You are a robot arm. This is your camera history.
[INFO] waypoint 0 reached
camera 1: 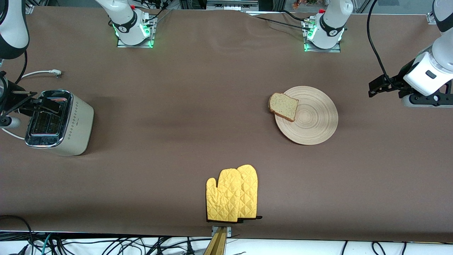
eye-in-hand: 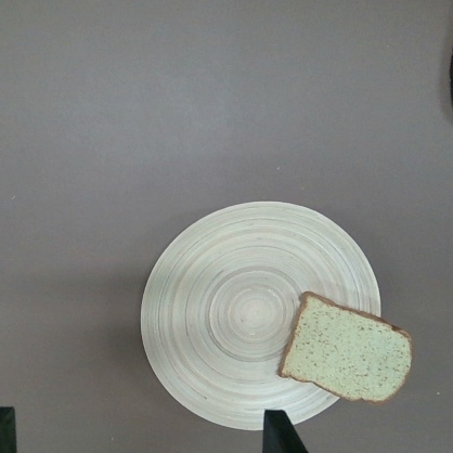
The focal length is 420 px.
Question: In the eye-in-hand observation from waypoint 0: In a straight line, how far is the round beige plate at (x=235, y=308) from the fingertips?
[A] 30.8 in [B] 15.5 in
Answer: B

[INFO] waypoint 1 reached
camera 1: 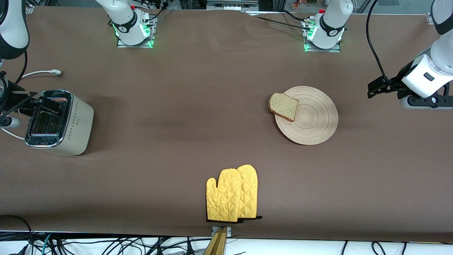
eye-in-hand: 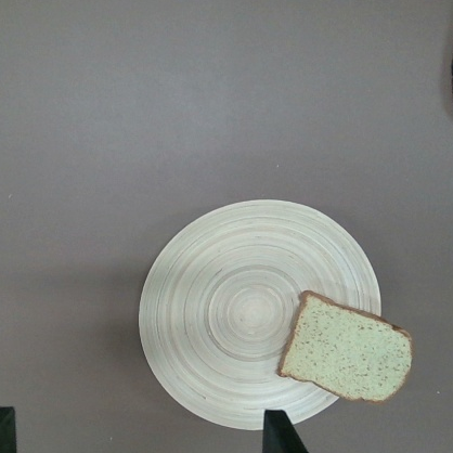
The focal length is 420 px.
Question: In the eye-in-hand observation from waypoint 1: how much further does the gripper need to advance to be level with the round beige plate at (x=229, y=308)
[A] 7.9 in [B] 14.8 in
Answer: B

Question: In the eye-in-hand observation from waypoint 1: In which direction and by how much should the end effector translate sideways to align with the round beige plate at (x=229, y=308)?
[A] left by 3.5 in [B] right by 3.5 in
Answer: B

